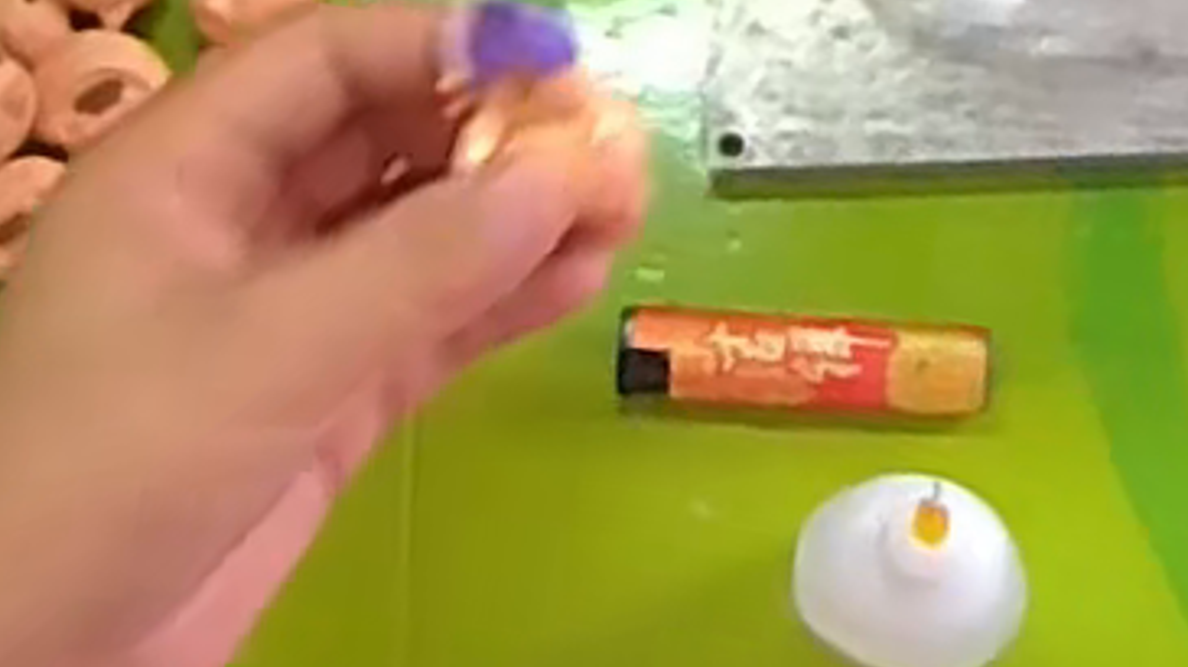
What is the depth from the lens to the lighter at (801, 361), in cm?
44.7
